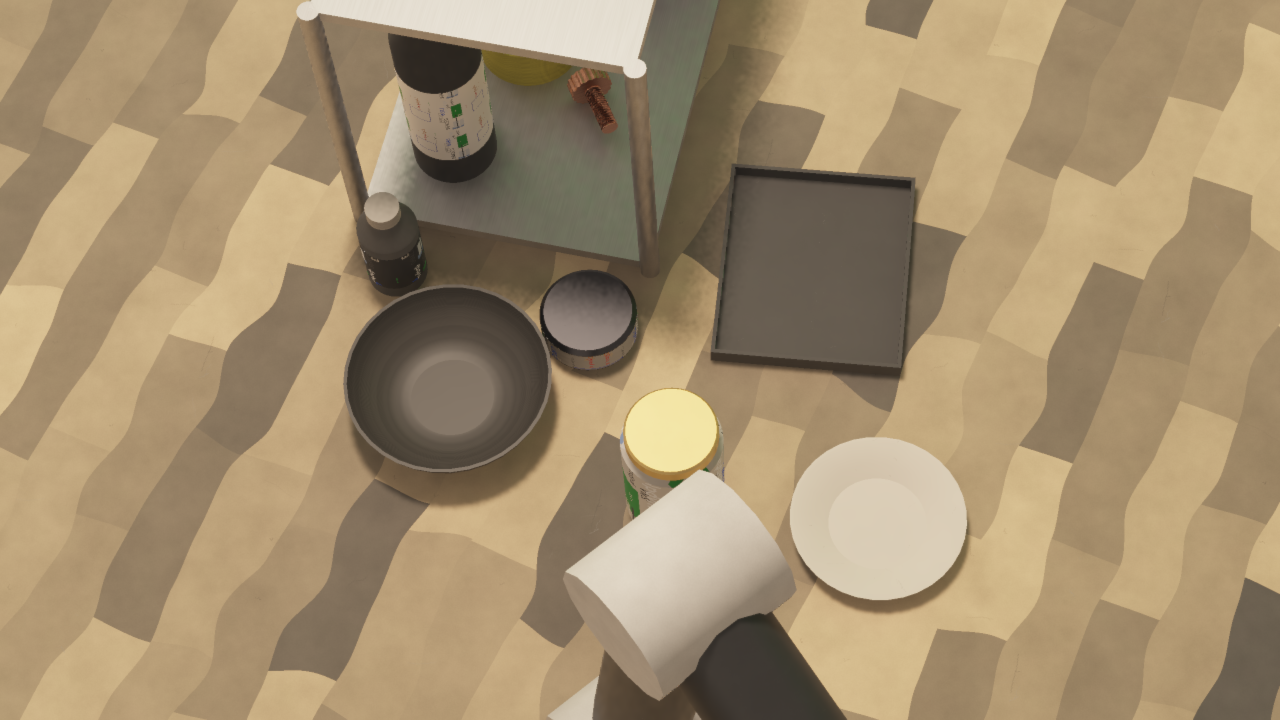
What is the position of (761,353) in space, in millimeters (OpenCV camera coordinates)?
(105, -6, 2259)

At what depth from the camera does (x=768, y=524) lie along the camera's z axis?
7.238 ft

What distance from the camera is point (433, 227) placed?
2.344m

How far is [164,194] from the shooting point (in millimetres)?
2373

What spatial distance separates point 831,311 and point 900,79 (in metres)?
0.250

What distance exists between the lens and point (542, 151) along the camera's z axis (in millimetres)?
2364

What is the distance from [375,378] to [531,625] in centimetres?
26.3

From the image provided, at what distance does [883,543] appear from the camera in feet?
7.185

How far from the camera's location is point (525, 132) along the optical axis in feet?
7.788

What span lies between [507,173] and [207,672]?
1.721ft

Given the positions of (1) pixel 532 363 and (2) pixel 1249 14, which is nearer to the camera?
(1) pixel 532 363

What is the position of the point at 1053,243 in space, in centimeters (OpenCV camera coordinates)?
(36.6, -10.3, 231.4)

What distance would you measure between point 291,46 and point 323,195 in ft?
0.544

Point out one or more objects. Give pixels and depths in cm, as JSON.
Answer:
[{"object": "plate", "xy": [878, 518], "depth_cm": 220.0}, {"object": "can", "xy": [589, 319], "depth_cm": 226.0}]

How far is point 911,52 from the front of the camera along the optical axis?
2409mm

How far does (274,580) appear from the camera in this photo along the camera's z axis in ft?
7.222

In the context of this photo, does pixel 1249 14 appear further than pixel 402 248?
Yes
